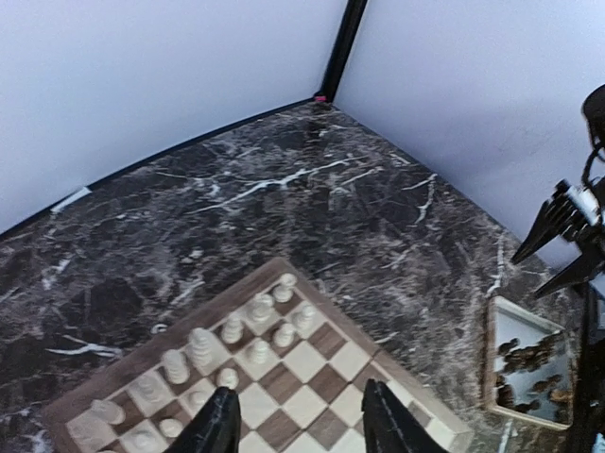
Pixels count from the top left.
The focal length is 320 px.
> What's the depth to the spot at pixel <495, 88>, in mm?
It's roughly 487 mm from the lens.
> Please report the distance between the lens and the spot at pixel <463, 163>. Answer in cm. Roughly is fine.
The spot at pixel <463, 163> sits about 60 cm away.
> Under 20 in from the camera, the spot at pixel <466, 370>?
yes
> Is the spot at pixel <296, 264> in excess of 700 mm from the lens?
no
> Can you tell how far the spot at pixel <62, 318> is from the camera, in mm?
It's 260 mm away.
